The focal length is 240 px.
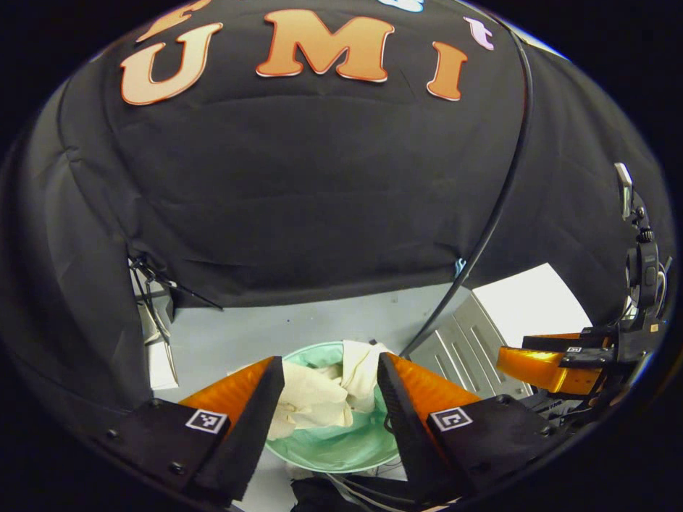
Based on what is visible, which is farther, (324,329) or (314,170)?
(324,329)

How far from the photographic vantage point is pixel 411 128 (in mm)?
665

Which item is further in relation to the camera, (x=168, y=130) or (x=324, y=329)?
(x=324, y=329)

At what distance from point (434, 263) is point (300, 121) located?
1085mm

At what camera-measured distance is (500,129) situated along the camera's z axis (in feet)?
2.202

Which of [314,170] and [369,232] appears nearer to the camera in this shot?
[314,170]

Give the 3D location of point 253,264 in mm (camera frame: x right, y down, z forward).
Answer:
(-382, 43, 958)

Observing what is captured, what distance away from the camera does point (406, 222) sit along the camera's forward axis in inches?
39.05

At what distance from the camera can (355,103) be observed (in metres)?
0.576

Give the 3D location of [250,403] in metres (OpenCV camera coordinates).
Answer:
(-0.041, 0.078, 0.081)

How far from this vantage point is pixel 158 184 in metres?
0.595

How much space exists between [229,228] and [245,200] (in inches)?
5.96

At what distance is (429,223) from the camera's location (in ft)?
3.358

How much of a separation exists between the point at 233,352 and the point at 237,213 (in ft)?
2.284

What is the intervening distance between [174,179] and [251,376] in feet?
2.688

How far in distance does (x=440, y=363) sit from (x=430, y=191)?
0.742 m

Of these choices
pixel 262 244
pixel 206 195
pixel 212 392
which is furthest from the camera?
pixel 262 244

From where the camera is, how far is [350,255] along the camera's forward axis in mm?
1059

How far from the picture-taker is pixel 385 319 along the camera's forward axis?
1.148 meters

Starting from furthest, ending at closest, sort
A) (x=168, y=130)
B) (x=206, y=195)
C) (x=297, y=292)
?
1. (x=297, y=292)
2. (x=206, y=195)
3. (x=168, y=130)

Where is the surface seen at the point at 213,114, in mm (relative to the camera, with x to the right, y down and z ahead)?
(-385, -499, 504)

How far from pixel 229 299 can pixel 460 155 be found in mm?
1305

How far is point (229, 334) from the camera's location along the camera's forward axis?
0.965m
